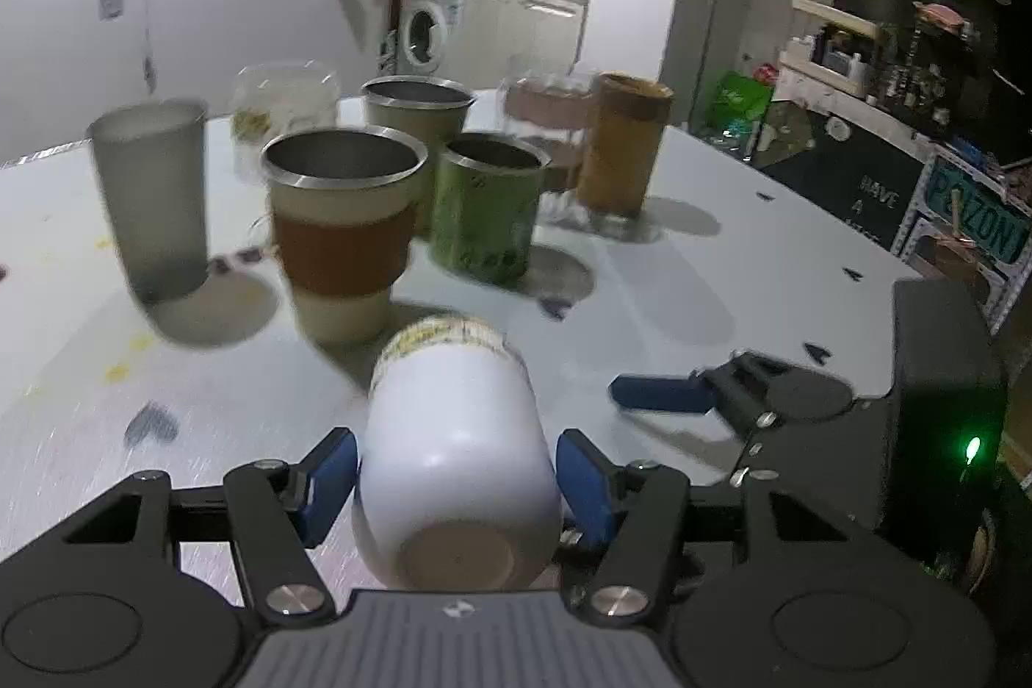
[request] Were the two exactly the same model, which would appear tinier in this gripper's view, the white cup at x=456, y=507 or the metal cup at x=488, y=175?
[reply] the metal cup
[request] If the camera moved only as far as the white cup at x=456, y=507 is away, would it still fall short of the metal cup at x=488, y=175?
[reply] yes
